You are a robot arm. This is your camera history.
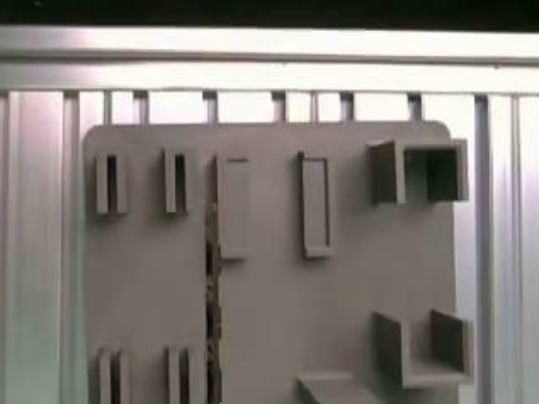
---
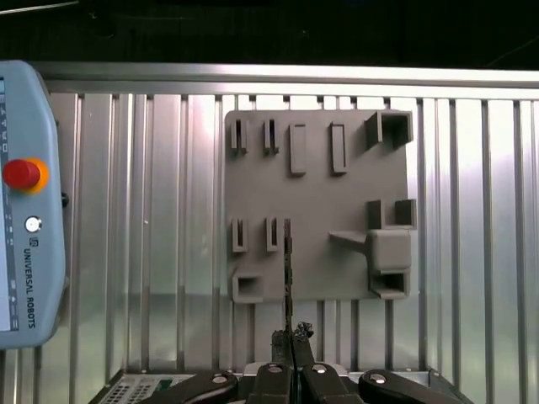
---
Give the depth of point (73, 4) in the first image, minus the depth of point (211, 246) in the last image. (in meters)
0.736 m

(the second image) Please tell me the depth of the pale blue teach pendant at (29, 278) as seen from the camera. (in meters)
~0.331 m

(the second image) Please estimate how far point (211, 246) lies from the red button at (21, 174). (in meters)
~0.198 m

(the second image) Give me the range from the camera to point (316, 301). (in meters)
~0.380 m

